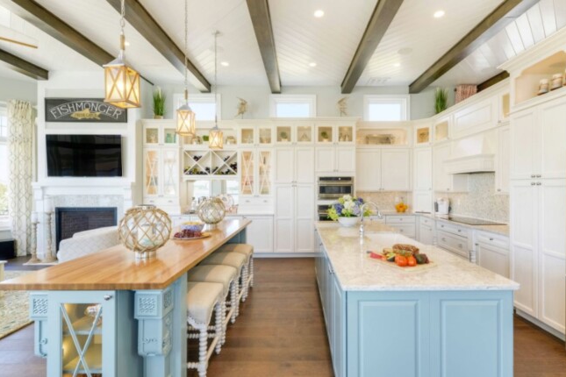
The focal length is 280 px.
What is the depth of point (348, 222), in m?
3.381
